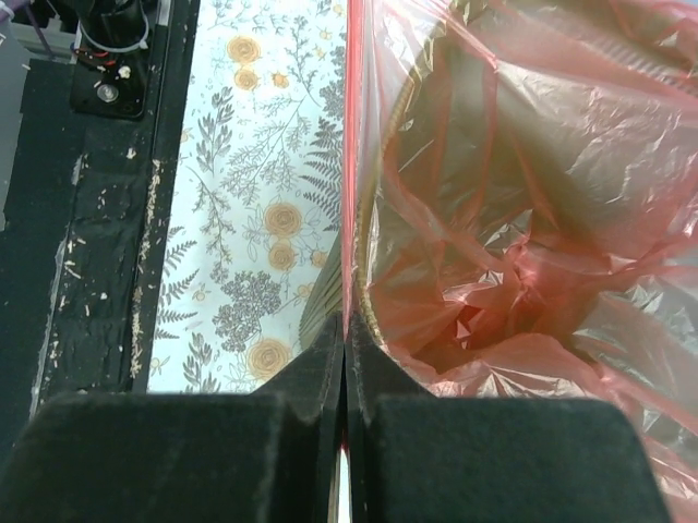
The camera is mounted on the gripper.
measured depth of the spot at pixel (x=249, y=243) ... 44.5 centimeters
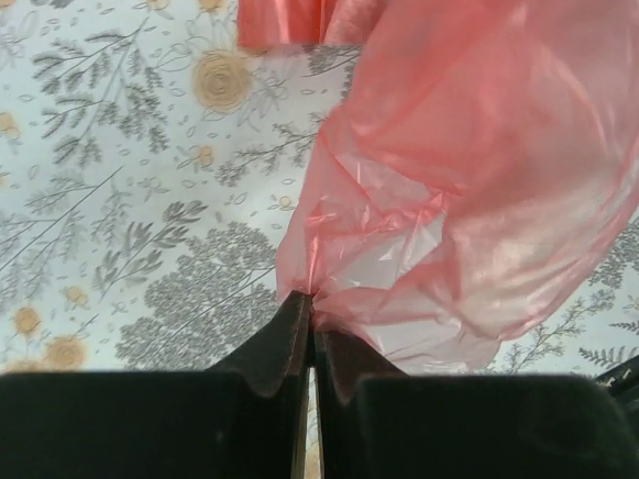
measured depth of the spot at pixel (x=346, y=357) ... 8.6 centimeters
